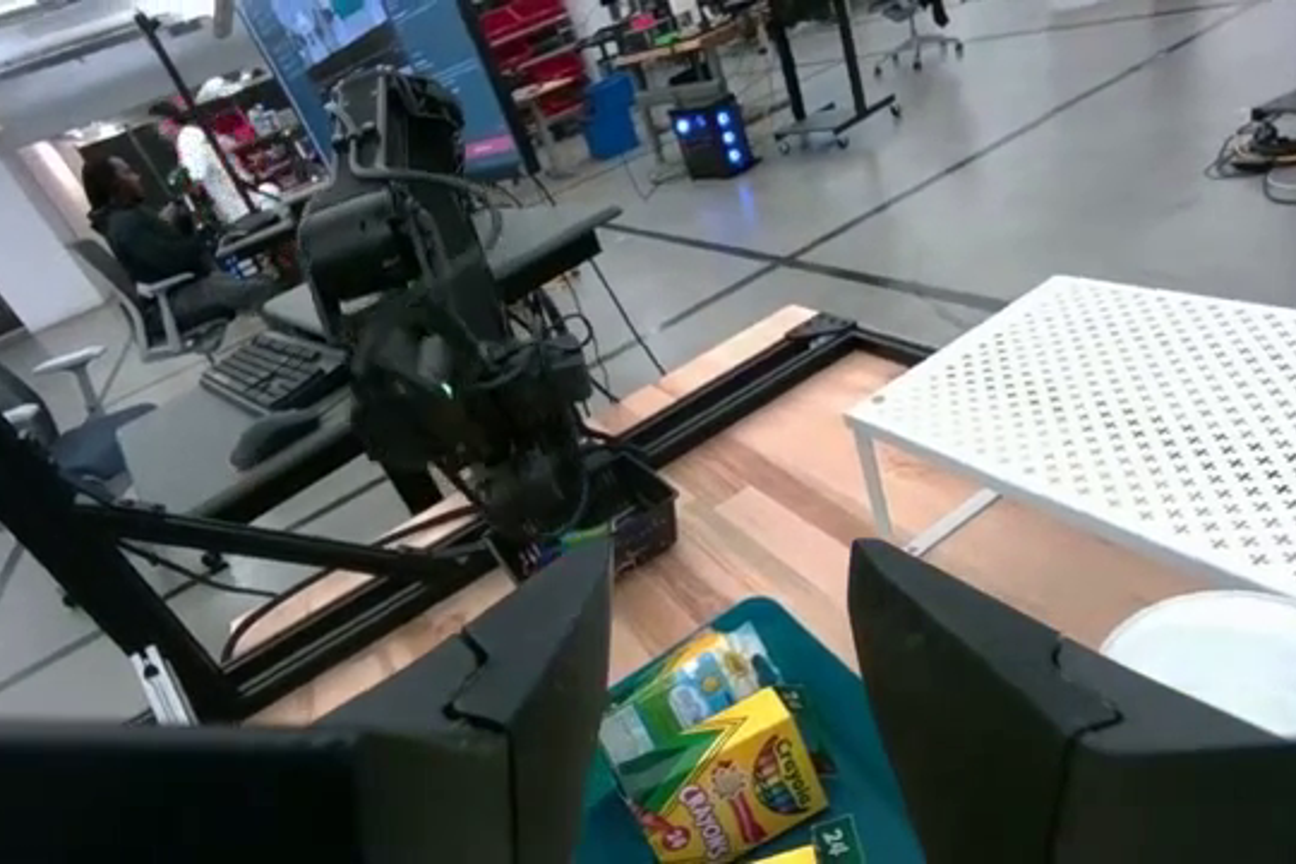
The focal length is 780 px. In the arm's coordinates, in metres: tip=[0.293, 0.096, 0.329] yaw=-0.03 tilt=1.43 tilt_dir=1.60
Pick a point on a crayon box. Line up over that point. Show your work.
Crayon box: at (716, 745)
Going straight down, the gripper lands: below the picture
Gap right in the picture ≈ -0.078 m
Gap up in the picture ≈ 0.195 m
Picture right, in the arm's axes = (cos(yaw), sin(yaw)) = (cos(-0.03), sin(-0.03)) = (1.000, -0.030)
Picture up, in the arm's axes = (-sin(yaw), cos(yaw)) = (0.030, 1.000)
Move = gap right × picture right + gap up × picture up = -0.078 × (1.000, -0.030) + 0.195 × (0.030, 1.000) = (-0.072, 0.197) m
Target = tip + move = (0.293, 0.096) + (-0.072, 0.197) = (0.221, 0.293) m
Distance to move = √((-0.072)² + 0.197²) = 0.210 m
Lined up already (within 0.02 m)? 0.210 ≥ 0.02, so no
